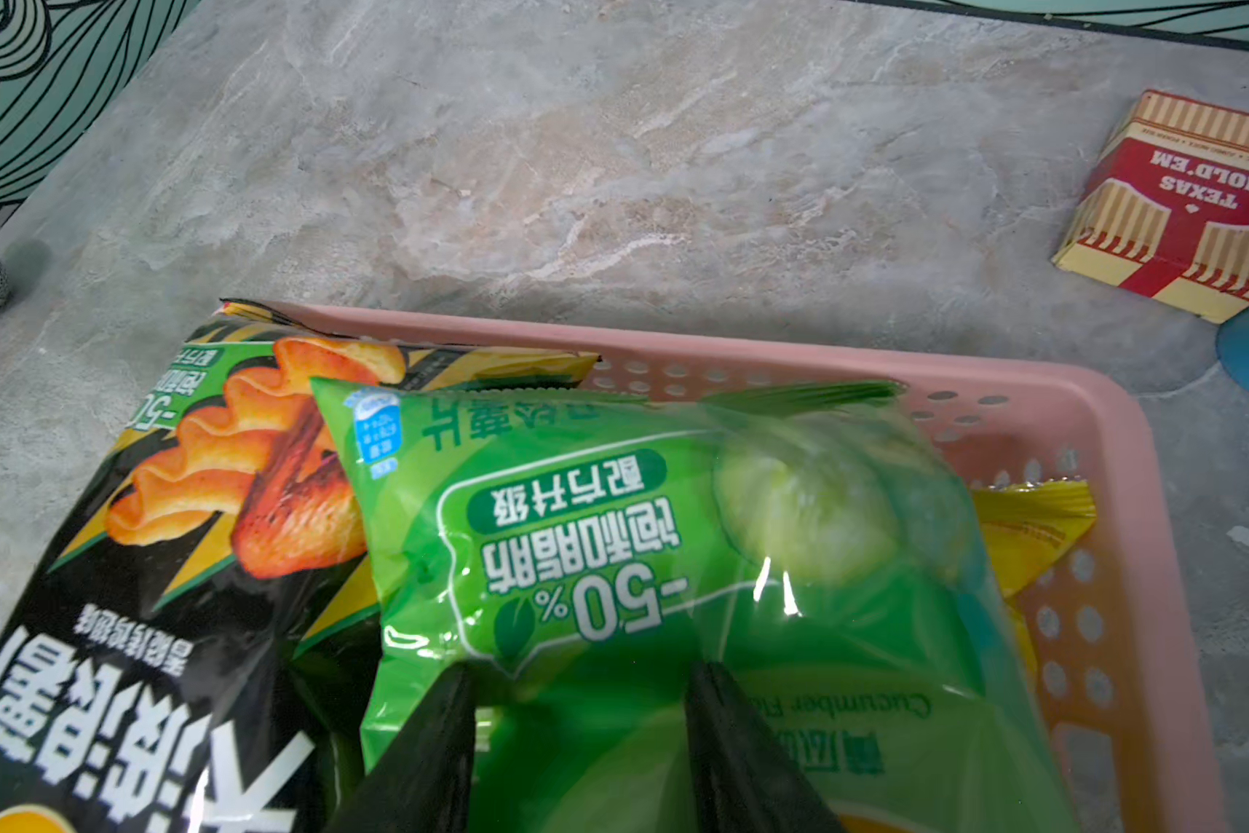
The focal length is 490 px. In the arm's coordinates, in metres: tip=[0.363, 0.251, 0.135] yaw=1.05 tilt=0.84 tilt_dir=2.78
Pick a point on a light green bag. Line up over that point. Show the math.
Light green bag: pixel (618, 557)
Spot straight below the gripper: (576, 693)
Error right in the picture ≈ 0.010 m
Error up in the picture ≈ 0.023 m
Picture right, in the arm's axes = (cos(yaw), sin(yaw)) = (cos(1.05), sin(1.05)) = (0.498, 0.867)
Picture up, in the arm's axes = (-sin(yaw), cos(yaw)) = (-0.867, 0.498)
Move = error right × picture right + error up × picture up = 0.010 × (0.498, 0.867) + 0.023 × (-0.867, 0.498) = (-0.015, 0.020) m
Goal = tip + move = (0.363, 0.251) + (-0.015, 0.020) = (0.348, 0.271) m
Distance to move = √((-0.015)² + 0.020²) = 0.025 m
Lined up before the move (within 0.02 m)? 0.025 ≥ 0.02, so no
